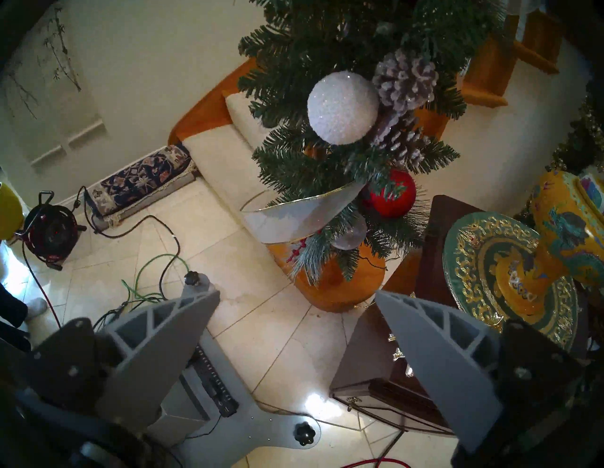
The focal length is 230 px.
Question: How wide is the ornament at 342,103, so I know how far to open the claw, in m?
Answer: Approximately 0.065m.

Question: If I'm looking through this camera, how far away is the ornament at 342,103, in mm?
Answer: It's 192mm away.

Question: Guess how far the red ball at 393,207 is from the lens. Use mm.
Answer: Close to 304mm.

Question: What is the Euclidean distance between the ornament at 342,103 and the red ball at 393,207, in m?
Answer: They're about 0.164m apart.

